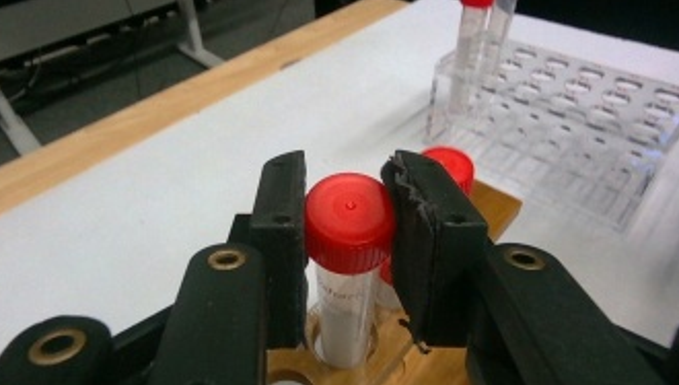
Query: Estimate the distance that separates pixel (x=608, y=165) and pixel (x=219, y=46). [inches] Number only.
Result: 72.4
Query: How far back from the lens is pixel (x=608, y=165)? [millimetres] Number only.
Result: 291
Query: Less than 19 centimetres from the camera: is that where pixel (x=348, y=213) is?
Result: yes
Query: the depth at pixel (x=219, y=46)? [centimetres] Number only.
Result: 188.1
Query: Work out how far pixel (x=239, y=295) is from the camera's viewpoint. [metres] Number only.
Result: 0.062
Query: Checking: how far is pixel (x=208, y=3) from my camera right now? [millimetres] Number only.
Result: 2230
